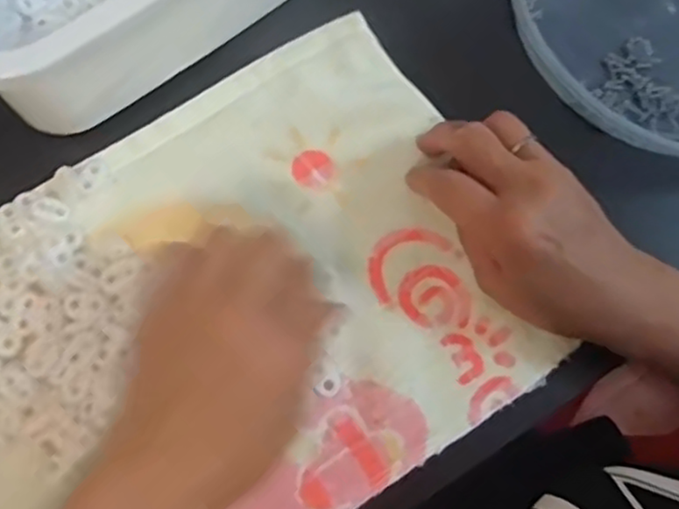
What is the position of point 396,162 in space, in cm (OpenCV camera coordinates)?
(3.2, -5.5, 41.5)

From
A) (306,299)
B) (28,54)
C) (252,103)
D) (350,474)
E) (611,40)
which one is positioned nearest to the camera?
(28,54)

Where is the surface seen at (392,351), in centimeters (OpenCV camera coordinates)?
(2.7, 5.2, 38.8)

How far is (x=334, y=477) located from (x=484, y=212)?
0.508ft

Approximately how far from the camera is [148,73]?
15.90 inches

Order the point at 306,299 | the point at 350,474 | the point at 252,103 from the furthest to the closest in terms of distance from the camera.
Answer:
the point at 252,103, the point at 350,474, the point at 306,299

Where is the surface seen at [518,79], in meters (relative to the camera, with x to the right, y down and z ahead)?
(0.111, -0.112, 0.447)

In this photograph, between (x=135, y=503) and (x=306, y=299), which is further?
(x=306, y=299)

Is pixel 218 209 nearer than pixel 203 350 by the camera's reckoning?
No

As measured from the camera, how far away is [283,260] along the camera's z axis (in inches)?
13.33

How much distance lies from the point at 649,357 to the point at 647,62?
0.192 meters

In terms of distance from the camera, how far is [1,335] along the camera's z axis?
35.2 centimetres

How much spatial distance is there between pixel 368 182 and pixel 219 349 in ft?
0.511

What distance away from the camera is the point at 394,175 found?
16.26 inches

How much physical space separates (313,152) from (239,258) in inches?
4.43

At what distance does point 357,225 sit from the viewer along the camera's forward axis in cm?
40.3

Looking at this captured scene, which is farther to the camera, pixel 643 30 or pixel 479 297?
pixel 643 30

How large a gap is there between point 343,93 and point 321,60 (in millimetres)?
26

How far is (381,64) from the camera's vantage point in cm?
42.9

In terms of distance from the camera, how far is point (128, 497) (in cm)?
29.1

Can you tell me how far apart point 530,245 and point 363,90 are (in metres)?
0.143

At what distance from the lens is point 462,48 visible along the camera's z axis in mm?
451

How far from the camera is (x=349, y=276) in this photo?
15.50 inches
